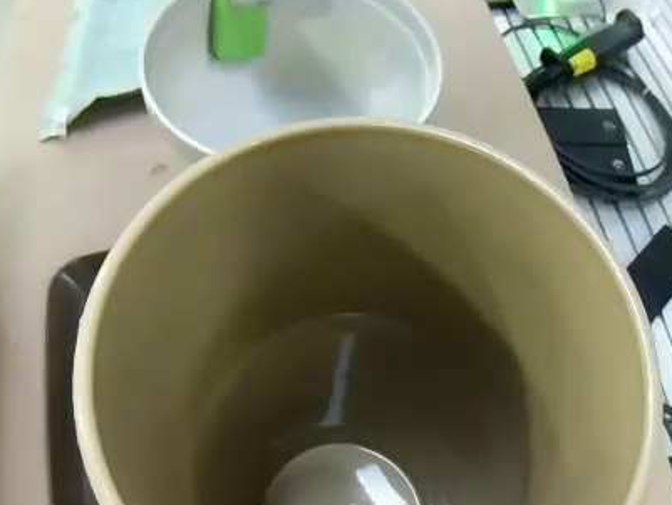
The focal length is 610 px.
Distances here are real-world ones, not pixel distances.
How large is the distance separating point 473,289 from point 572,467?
0.043 metres

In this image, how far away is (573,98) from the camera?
0.738 m

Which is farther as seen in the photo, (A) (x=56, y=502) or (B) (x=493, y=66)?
(B) (x=493, y=66)

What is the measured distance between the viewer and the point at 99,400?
3.13 inches

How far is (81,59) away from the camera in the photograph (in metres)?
0.602

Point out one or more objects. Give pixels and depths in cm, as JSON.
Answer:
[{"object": "tan cup", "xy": [364, 391], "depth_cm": 16.0}]

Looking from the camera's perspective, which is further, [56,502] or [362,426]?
[56,502]

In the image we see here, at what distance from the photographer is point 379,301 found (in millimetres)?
142

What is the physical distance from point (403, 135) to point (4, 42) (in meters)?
0.767

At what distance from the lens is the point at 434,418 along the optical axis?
0.500 ft

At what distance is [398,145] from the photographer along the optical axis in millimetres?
109

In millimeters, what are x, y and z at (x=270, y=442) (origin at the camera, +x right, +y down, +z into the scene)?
(-18, 51, 159)

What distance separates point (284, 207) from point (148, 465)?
0.054 meters

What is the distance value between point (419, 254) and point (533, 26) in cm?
81.3

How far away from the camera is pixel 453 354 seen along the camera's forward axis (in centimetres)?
14.2

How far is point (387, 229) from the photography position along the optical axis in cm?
12.5

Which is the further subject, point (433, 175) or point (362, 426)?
point (362, 426)

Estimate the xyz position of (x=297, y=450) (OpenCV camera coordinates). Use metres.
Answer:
(-0.012, 0.056, 0.167)
